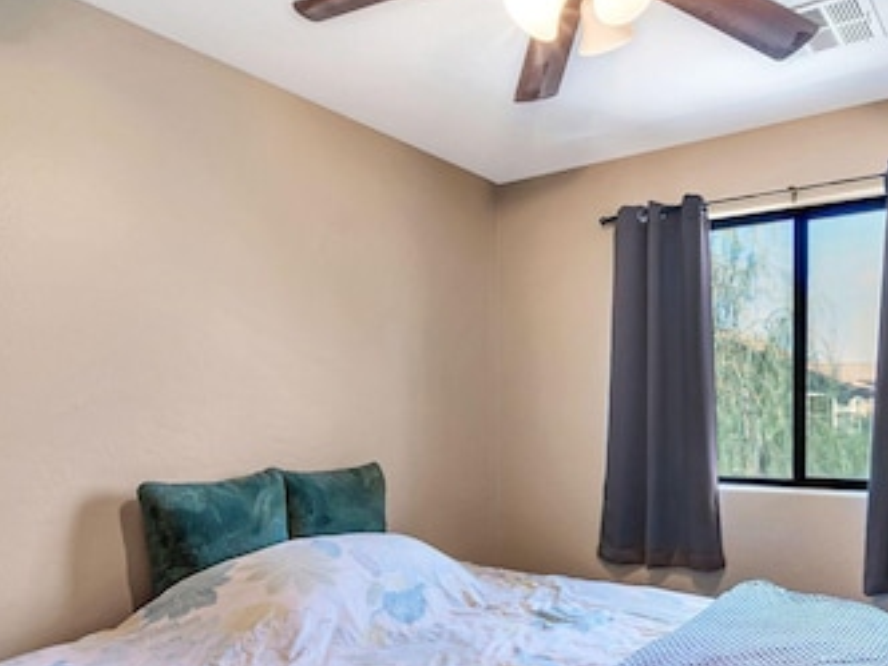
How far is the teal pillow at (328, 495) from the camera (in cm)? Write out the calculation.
Opposite edges: (286, 506), (387, 496)
True size ~ 36.8 cm
Size in pixels = sqrt((387 - 286)**2 + (506 - 496)**2) = 101 px
Focal length ~ 740 px
Distance = focal length * true size / size in pixels = 740 * 36.8 / 101 = 269.6 cm
